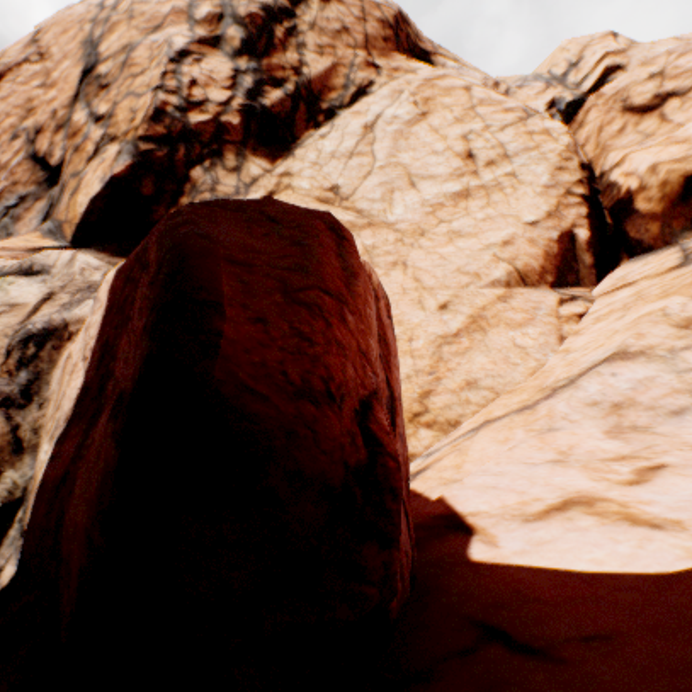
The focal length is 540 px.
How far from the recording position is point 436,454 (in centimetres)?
896

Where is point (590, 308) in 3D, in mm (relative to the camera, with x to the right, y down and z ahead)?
(5694, -849, 12880)

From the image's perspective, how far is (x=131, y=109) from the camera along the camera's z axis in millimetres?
17535

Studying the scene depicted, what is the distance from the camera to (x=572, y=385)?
8842 millimetres

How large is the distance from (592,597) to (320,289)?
2.94 meters

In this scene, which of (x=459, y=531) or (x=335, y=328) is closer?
(x=335, y=328)

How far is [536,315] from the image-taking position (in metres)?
12.2

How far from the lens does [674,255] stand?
42.0 feet

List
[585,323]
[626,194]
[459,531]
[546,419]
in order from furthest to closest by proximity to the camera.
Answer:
[626,194] > [585,323] > [546,419] > [459,531]

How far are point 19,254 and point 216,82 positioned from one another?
345 inches

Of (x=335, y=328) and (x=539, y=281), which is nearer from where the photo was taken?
(x=335, y=328)

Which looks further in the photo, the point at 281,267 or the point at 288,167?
the point at 288,167

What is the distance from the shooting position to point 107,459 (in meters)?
2.58

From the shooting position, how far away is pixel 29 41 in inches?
913

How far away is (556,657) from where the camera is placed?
335 centimetres

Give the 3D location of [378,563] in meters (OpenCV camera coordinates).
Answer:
(0.17, 1.14, 2.81)

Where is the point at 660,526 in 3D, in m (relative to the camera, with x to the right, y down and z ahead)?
(2.68, 1.54, 4.66)

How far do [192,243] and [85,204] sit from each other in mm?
15119

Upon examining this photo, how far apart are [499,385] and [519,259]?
4.49m

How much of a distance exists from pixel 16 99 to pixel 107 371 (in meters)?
23.1

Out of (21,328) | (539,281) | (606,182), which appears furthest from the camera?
(606,182)

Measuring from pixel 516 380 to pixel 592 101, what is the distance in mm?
14574

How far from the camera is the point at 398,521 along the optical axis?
286cm
